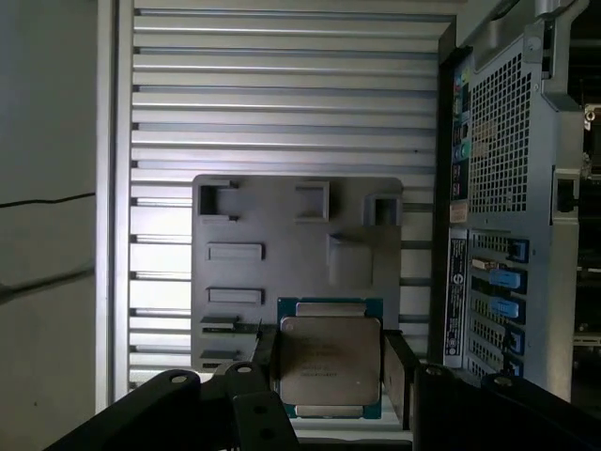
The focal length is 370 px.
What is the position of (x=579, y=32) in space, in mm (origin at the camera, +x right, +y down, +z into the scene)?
(259, -184, 343)

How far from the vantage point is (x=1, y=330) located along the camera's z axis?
1.238m

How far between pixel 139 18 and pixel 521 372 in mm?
472

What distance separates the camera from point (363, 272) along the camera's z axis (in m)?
0.249

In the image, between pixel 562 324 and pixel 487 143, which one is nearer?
pixel 562 324

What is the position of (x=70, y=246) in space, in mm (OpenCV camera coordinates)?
(-772, 56, 1232)

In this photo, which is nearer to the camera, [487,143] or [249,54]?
[487,143]

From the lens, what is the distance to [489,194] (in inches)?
11.57

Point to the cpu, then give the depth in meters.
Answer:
[330, 363], 0.157 meters

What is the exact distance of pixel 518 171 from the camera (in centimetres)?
25.5

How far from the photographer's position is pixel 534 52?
0.231m

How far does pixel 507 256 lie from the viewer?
26.6 centimetres

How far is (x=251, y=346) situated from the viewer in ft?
1.274

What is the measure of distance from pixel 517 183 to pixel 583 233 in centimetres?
17.9

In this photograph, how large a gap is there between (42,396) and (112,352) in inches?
46.01

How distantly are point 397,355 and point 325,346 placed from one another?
3.3 cm

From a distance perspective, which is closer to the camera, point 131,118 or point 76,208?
point 131,118

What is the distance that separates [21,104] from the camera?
1.222m
